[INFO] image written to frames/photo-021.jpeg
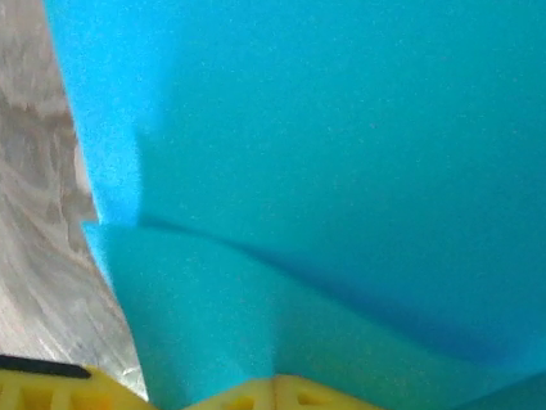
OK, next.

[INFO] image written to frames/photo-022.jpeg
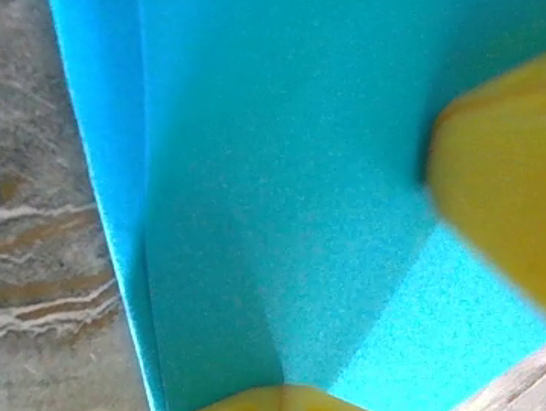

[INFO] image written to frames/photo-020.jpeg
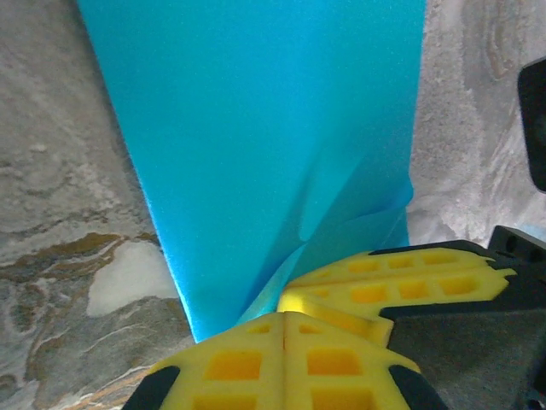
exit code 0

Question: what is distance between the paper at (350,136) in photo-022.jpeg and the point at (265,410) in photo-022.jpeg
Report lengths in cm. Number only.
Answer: 3.8

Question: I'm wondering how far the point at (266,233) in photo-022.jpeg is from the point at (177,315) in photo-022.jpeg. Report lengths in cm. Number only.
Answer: 1.5

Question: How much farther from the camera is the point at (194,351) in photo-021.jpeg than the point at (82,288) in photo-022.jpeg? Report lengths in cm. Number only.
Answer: 4.3

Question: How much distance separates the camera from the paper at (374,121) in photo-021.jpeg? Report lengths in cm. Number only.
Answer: 6.3

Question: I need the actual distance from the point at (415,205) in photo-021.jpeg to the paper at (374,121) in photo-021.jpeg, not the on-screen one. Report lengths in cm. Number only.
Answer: 1.2

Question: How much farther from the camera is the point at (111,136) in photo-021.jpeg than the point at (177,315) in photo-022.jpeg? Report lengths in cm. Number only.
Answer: 3.1

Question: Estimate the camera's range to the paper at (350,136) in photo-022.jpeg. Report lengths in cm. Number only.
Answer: 7.8

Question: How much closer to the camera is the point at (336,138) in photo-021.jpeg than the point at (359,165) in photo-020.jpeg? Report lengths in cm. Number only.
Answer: 4.3

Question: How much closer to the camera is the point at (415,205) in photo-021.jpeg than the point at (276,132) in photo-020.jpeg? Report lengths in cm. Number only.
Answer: 2.2

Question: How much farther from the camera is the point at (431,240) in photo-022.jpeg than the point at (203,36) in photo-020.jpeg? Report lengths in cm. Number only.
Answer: 3.2

